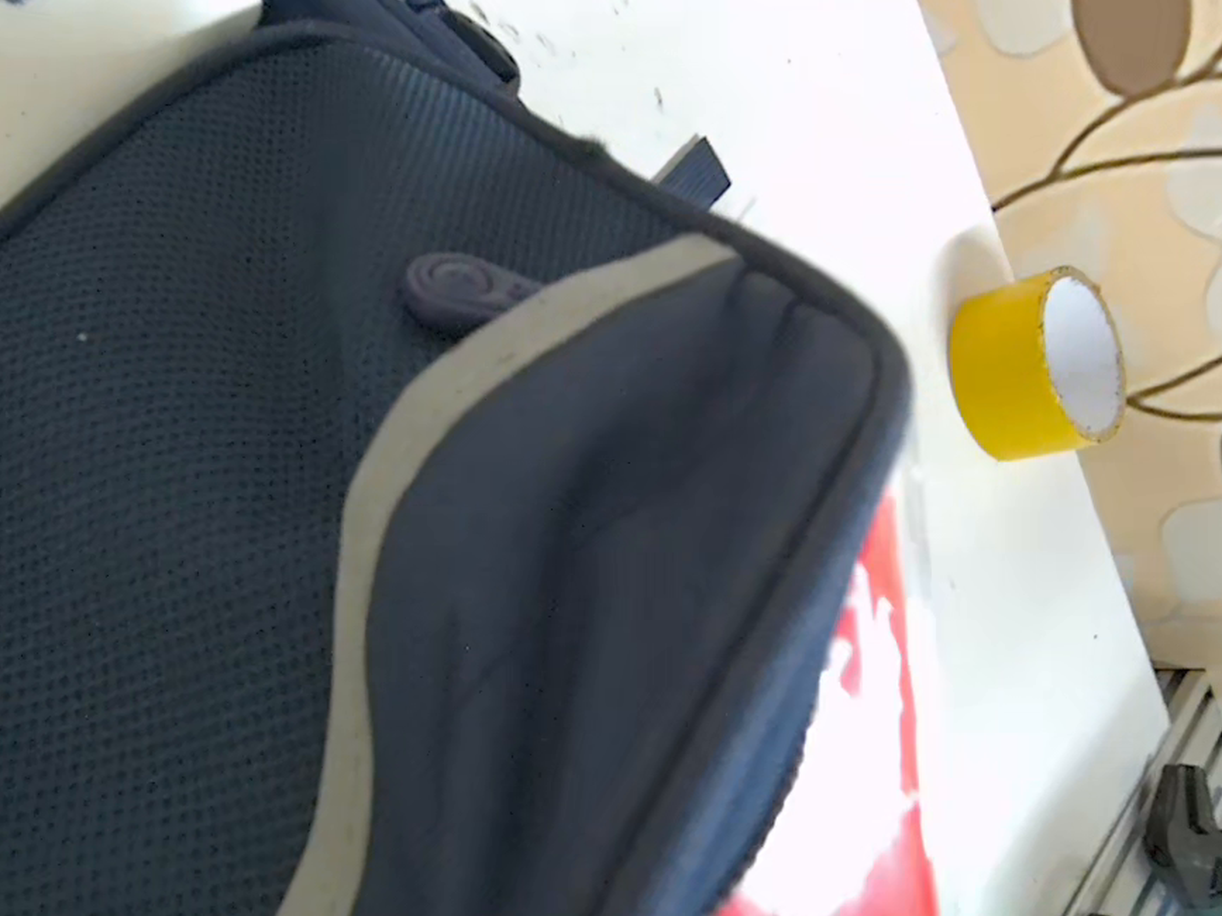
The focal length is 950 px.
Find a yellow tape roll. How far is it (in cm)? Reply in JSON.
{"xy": [1032, 345], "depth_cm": 47.4}
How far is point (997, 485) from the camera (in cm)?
51.5
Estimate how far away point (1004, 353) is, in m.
0.48
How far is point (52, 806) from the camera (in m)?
0.12
